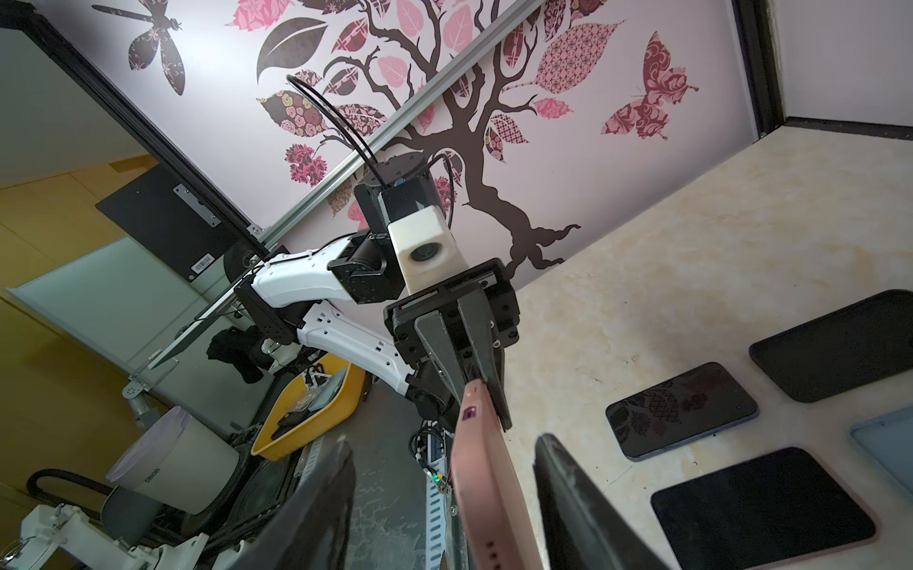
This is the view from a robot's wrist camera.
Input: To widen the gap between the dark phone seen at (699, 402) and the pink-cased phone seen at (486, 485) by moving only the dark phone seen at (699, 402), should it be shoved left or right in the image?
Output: Right
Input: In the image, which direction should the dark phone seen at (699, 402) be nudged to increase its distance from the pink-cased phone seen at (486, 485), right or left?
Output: Right
